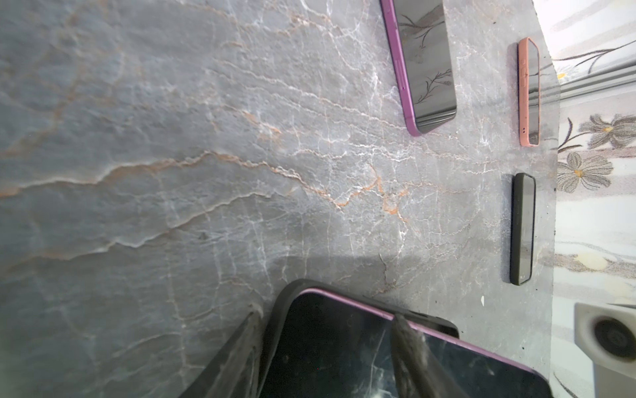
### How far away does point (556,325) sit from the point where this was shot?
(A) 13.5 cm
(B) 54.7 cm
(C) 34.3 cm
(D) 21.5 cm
(B) 54.7 cm

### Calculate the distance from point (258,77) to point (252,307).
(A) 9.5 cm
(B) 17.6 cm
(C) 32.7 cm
(A) 9.5 cm

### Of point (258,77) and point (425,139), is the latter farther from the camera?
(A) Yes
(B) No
(A) Yes

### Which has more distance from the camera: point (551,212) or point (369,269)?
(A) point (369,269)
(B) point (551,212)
(B) point (551,212)

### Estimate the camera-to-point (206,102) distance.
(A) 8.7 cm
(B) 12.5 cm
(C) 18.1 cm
(A) 8.7 cm

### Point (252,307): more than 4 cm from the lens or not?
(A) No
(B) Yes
(B) Yes

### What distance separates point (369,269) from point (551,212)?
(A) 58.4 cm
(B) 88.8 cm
(A) 58.4 cm

